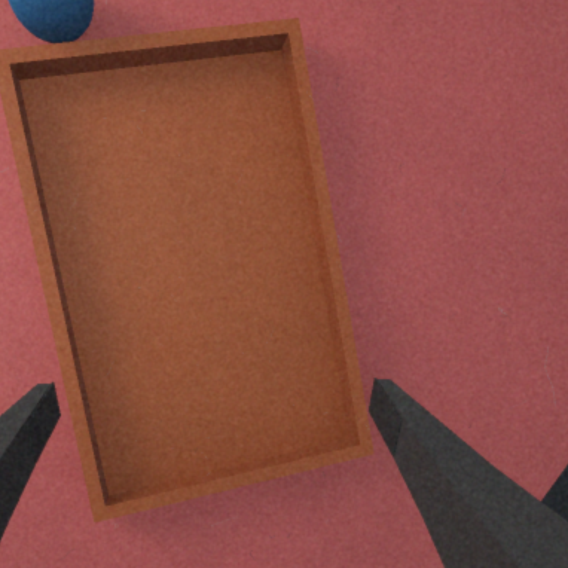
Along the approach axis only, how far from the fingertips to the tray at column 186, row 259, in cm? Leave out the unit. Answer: 11.8
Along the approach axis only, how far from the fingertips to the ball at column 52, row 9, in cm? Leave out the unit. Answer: 13.1
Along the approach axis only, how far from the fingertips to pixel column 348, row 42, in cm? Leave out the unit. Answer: 18.3
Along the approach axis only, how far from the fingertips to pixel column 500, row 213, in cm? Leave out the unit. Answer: 15.3
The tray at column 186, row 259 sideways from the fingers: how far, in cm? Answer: left 1.5
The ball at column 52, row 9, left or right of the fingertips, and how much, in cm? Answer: left 7.2
